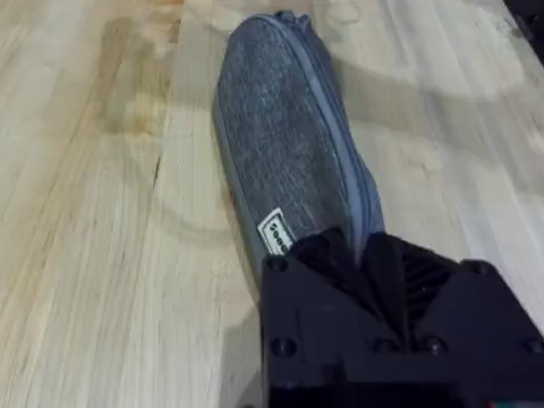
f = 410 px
Calculate the distance from pixel (84, 125) to pixel (37, 86). Report lengths in m.
Answer:
around 0.059m
Calculate the distance from pixel (85, 127) to pixel (319, 382). Report lengths in m.
Answer:
around 0.282m
Calculate the distance from pixel (119, 265) to pixel (135, 51). Report lengths in m.
Answer:
around 0.212m
Can you tell how far pixel (135, 51) is from the camera? Report lengths in m.
Answer:
around 0.368m
Who's closer to the camera, pixel (84, 125) or pixel (119, 265)?
Answer:
pixel (119, 265)
Pixel (85, 127) — depth? Report lengths in m.
Answer:
around 0.310m
Does the camera see pixel (37, 86) from a shorter distance than pixel (319, 382)? (Y/N)
Answer:
N
Estimate depth: pixel (160, 287). Report lengths in m.
Answer:
around 0.249m
